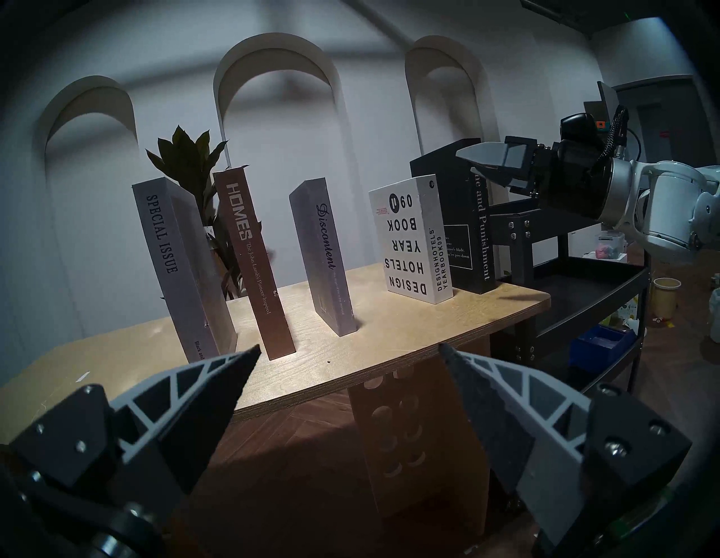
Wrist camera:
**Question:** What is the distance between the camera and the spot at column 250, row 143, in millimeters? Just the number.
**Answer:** 1730

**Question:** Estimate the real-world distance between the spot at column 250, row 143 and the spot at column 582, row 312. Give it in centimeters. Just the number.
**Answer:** 193.6

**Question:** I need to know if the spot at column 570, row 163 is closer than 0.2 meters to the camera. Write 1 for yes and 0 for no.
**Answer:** 0

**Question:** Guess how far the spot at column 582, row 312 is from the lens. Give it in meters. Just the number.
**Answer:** 0.561

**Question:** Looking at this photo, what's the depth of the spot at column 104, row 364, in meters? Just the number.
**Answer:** 0.478

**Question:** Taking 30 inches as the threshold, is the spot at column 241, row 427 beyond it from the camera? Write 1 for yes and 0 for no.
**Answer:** 1

